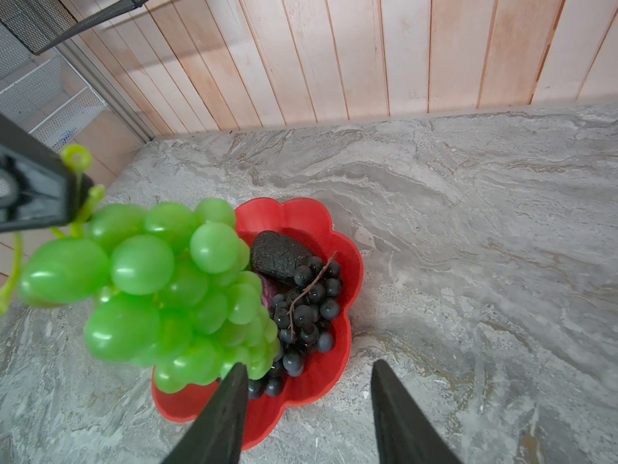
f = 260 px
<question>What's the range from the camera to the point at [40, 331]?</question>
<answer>0.449 m</answer>
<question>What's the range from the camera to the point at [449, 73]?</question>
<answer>0.387 m</answer>
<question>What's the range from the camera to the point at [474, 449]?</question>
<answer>0.201 m</answer>
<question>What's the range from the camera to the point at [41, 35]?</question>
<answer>0.496 m</answer>
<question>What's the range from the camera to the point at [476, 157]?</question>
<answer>0.338 m</answer>
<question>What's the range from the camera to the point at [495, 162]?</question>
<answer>0.324 m</answer>
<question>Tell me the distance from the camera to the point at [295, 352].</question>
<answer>0.237 m</answer>
